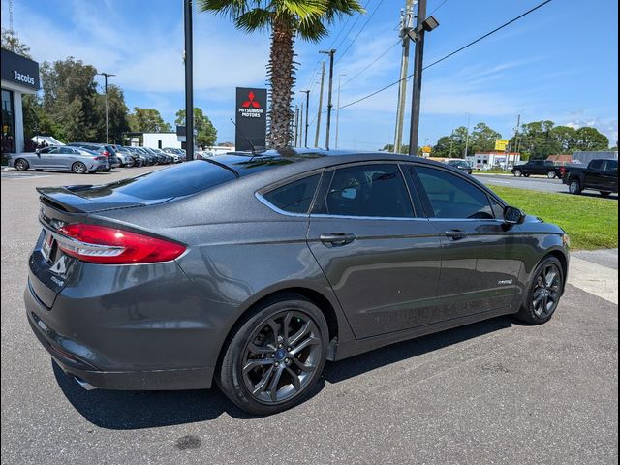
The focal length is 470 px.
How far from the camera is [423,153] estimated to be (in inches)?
2665

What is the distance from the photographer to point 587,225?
10.7 m

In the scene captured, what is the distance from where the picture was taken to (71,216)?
8.17 feet

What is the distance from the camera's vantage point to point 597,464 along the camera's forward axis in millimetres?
2512

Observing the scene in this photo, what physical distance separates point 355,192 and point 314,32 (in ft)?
33.1

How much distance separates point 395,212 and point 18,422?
2.64 m

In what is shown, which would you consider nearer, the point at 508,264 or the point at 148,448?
the point at 148,448

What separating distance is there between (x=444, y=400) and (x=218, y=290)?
1.69m

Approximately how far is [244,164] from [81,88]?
68.4m

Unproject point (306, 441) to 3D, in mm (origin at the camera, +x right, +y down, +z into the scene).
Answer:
(-19, 1154, 2594)

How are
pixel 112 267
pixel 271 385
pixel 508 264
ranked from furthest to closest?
pixel 508 264 → pixel 271 385 → pixel 112 267

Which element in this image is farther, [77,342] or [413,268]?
[413,268]

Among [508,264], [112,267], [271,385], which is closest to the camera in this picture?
[112,267]

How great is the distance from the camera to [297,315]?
286 centimetres

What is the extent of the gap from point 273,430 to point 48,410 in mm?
1321

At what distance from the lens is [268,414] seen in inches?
112

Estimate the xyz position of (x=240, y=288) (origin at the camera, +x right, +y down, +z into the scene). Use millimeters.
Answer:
(-377, 303, 2555)

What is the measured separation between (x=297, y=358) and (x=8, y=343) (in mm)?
2277

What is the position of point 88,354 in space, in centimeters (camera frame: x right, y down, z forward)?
(-112, 61, 237)

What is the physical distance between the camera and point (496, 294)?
158 inches

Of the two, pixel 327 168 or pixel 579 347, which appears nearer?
pixel 327 168

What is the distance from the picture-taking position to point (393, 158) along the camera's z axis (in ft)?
11.7

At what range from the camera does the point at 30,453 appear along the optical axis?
235 cm
